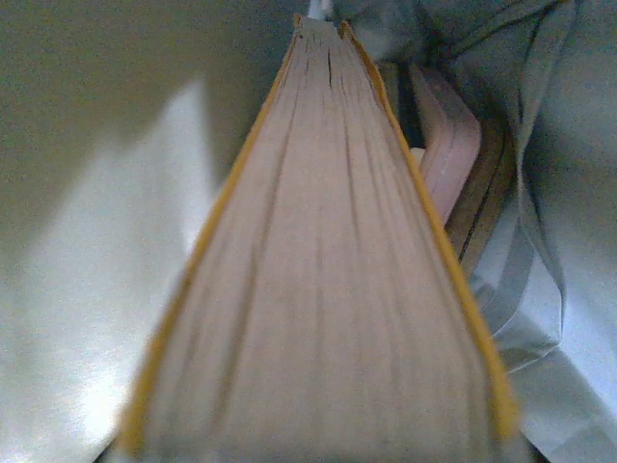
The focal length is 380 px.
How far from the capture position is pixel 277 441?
5.7 cm

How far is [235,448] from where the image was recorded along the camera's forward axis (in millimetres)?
58

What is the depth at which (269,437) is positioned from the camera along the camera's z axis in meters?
0.058

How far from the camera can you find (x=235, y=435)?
0.059 meters
